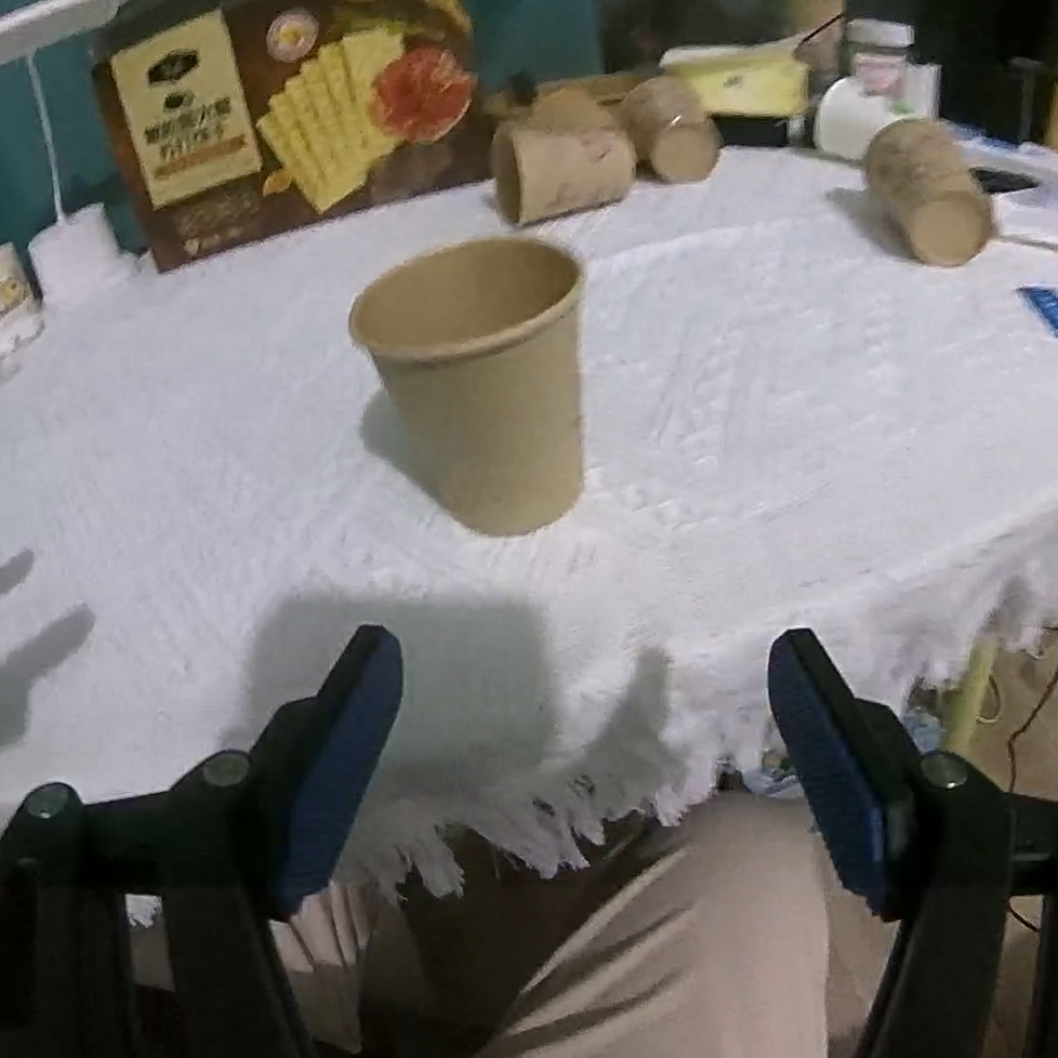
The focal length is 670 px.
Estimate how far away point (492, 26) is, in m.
0.558
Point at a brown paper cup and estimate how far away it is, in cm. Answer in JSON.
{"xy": [490, 422], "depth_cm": 19.8}
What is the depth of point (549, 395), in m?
0.202
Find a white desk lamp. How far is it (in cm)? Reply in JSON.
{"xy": [75, 255], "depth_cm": 49.8}
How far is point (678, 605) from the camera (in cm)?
20.6
